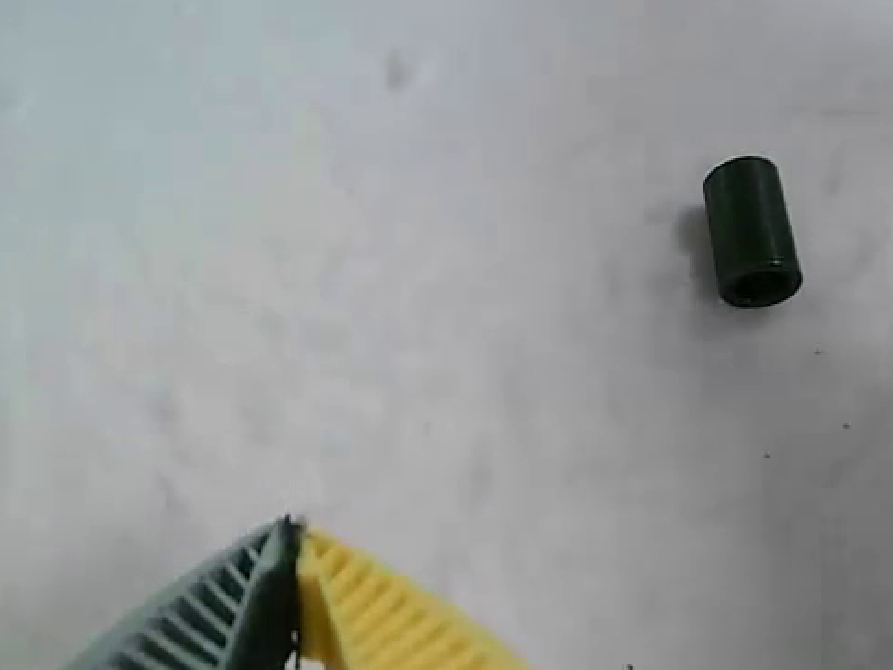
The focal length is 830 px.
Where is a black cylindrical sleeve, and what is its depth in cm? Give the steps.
Location: (753, 232)
Opposite edges: (739, 157), (763, 306)
Apparent size = sqrt((763 - 739)^2 + (306 - 157)^2) = 151 px
Actual size: about 3.9 cm
Distance from the camera = focal length * actual size / apparent size = 830 * 3.9 / 151 = 21.4 cm
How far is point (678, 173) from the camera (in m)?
0.230
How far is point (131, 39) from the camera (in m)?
0.291
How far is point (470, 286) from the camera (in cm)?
22.0
